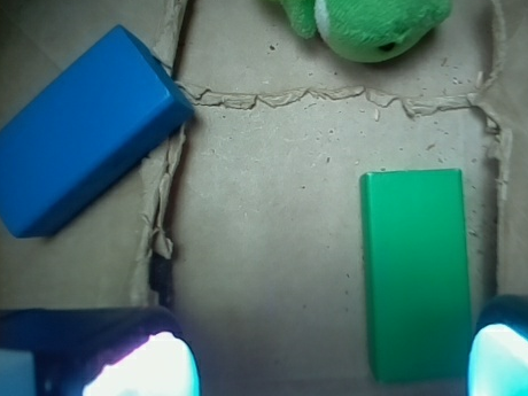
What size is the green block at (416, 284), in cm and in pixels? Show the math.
Real size ≈ 6.4 cm
Endpoints: (410, 171), (422, 379)
Size in pixels = √((422 − 410)² + (379 − 171)²) = 208 px
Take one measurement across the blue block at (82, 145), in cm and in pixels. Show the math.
Real size ≈ 3.5 cm
Endpoints: (39, 94), (113, 181)
Size in pixels = √((113 − 39)² + (181 − 94)²) = 114 px
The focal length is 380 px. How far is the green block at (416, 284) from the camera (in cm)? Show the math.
Depth = focal length × real size ÷ size in pixels = 380 × 6.4 ÷ 208 = 11.7 cm
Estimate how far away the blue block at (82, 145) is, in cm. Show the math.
Depth = focal length × real size ÷ size in pixels = 380 × 3.5 ÷ 114 = 11.7 cm
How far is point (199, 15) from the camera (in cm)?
13.1
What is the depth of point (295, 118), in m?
0.132
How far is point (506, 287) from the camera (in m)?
0.113
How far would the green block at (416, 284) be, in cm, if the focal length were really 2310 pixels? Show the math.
Depth = focal length × real size ÷ size in pixels = 2310 × 6.4 ÷ 208 = 71.1 cm
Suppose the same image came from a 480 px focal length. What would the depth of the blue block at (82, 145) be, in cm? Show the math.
Depth = focal length × real size ÷ size in pixels = 480 × 3.5 ÷ 114 = 14.7 cm
